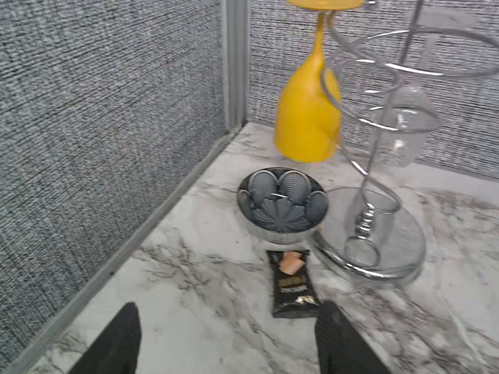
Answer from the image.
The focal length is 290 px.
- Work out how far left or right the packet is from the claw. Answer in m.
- Right by 0.08 m.
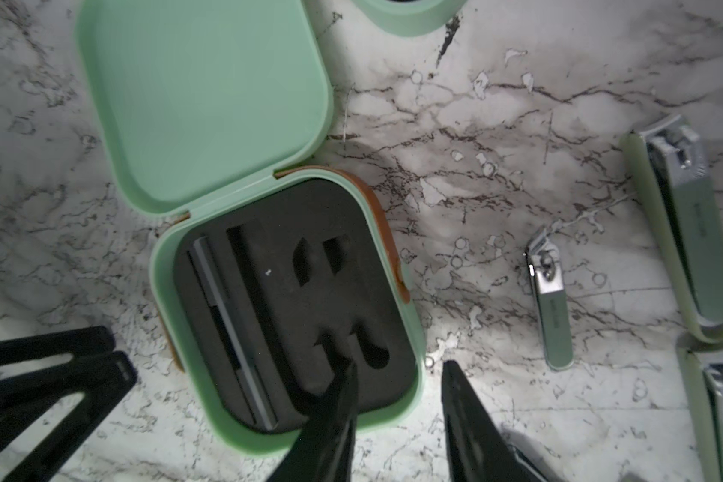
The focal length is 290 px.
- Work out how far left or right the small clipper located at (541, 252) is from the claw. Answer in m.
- Right by 0.06 m.
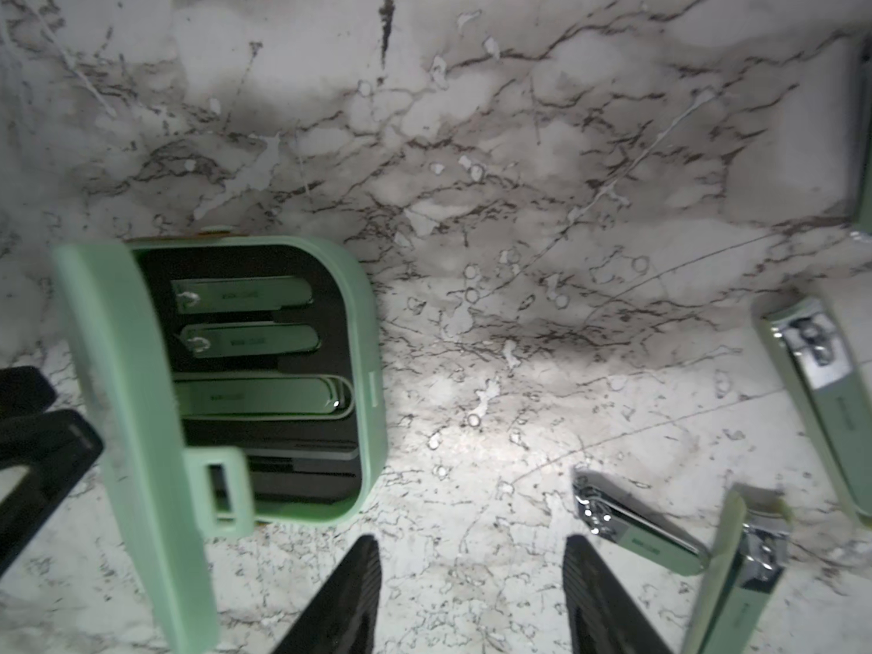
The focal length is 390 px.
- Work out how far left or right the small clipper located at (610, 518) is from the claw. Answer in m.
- Right by 0.05 m.
